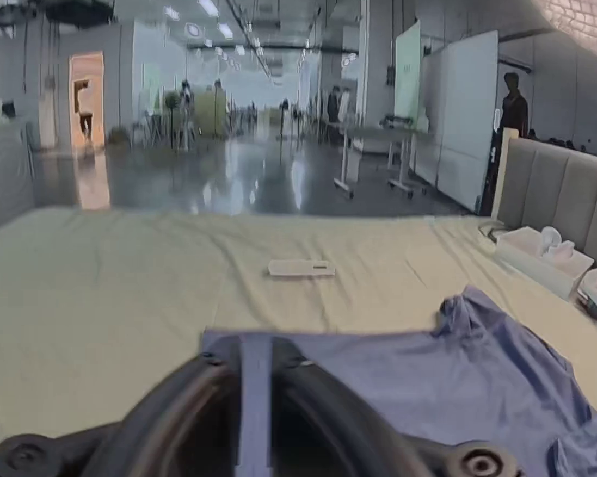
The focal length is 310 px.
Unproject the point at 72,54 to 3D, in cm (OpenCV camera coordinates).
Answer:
(-527.8, -425.3, 501.9)

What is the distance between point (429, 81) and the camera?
369.7cm

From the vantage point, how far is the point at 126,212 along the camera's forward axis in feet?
3.33

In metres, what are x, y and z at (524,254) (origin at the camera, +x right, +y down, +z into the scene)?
(0.652, 0.062, 0.745)

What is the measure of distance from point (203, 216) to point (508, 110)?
14.702 ft

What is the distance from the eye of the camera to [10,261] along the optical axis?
0.60 m

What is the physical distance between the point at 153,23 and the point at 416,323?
8205mm

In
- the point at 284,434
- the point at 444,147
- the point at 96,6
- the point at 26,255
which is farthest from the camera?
the point at 96,6

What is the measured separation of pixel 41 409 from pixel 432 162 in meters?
4.31

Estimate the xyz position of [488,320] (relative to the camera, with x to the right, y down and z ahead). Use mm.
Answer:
(388, 173, 550)

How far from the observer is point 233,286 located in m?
0.66

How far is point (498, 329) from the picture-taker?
0.53m

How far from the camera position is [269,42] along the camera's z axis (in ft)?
20.77

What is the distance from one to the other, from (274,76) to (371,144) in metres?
2.80

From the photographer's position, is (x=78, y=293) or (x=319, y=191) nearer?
(x=78, y=293)

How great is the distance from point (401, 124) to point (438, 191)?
39.92 inches

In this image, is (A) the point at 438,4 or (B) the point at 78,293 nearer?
(B) the point at 78,293

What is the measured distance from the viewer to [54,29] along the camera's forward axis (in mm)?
4531

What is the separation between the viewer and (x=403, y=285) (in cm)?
70.5

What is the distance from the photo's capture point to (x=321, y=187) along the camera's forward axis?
11.878ft

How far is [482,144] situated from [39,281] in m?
3.33

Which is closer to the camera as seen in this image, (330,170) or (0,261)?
(0,261)

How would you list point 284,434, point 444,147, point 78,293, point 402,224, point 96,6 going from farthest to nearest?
point 96,6
point 444,147
point 402,224
point 78,293
point 284,434
